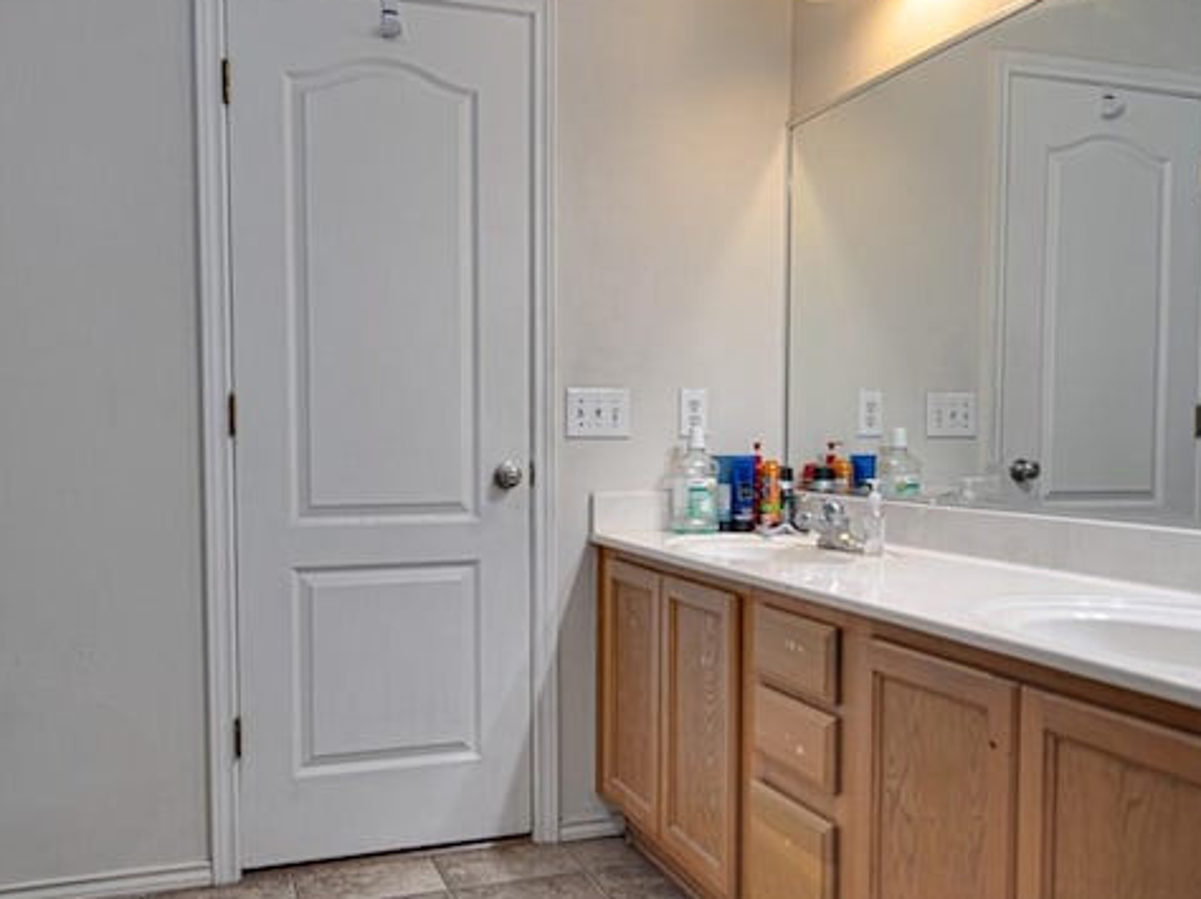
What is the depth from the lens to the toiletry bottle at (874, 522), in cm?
202.7
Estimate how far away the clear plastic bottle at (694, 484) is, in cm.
243.2
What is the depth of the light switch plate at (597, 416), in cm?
243.2
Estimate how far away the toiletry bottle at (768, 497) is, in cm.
242.8
